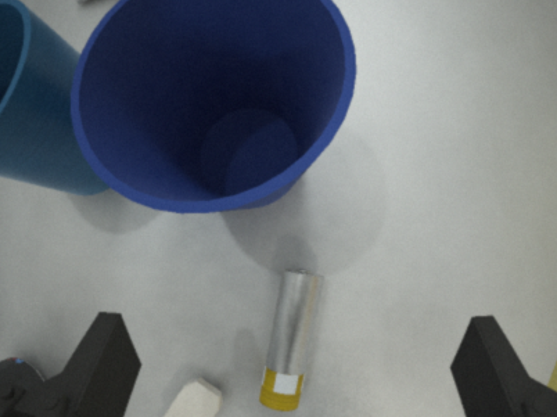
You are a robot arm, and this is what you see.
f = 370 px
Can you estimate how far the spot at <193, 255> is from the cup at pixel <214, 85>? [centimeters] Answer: 8.8
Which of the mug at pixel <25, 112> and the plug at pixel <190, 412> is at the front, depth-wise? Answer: mug
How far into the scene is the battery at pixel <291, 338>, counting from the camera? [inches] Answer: 6.6
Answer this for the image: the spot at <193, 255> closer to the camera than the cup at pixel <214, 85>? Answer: No.
